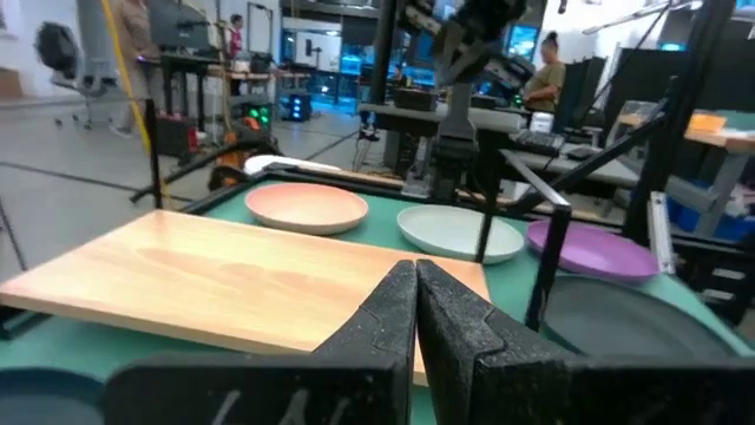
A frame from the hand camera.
> In the direction the fingers point, how far is the dark grey plate seen at (606,320) ahead of the jaws?
26.0 centimetres
> Figure out whether the wood board seen at (231,285) lies left or right of the hand.
Left
> The dark grey plate seen at (606,320), left of the hand or right of it?
Right
> The wood board seen at (231,285): how far in front of the fingers, along the direction the hand points?
19.7 centimetres
> What vertical correction in the tool frame aligns the tool tip with the wood board seen at (231,285)?
Down 11.6 centimetres
